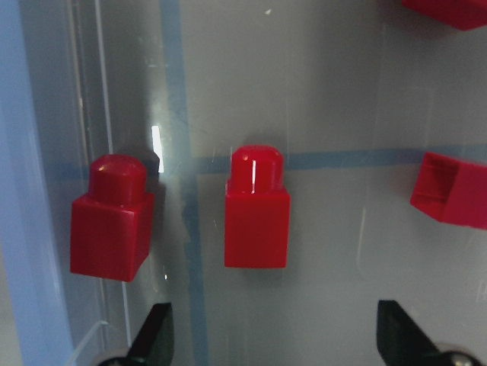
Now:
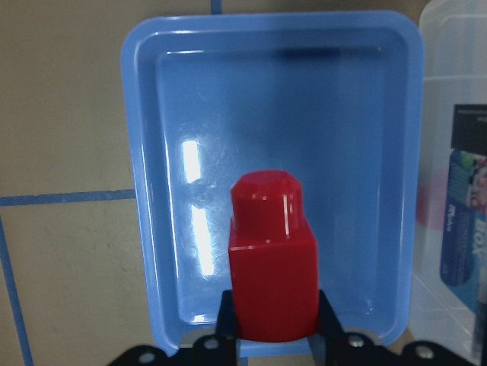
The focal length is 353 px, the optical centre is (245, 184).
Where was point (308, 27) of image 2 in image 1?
out of view
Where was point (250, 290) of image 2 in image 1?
moved
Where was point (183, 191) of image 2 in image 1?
out of view
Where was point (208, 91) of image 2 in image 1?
out of view
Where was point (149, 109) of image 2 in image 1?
out of view
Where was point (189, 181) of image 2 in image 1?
out of view
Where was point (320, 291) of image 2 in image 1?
on the gripper
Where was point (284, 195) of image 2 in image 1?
moved
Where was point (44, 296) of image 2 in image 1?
out of view
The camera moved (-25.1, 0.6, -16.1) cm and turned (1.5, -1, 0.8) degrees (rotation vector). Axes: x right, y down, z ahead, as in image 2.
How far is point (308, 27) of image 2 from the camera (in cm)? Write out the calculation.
In image 1: out of view, so can't triangulate
Depth by eye ≈ 30.0 cm
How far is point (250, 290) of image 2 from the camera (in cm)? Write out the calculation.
In image 1: it moved, so can't triangulate
Depth by eye ≈ 12.2 cm
